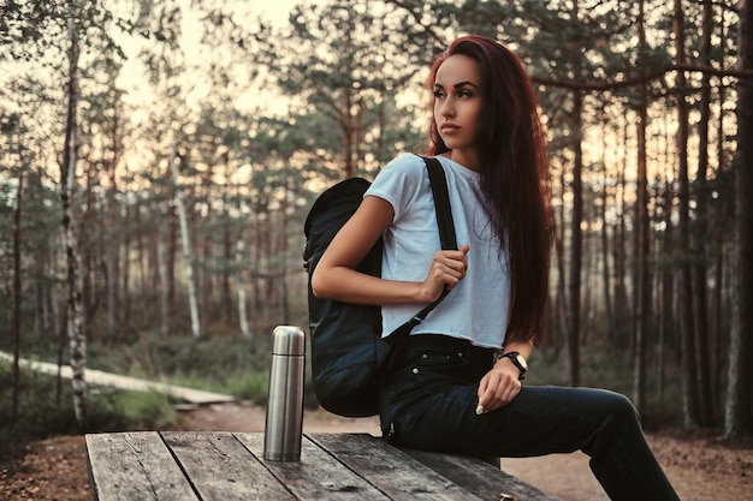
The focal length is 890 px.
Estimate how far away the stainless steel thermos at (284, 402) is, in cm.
230.9
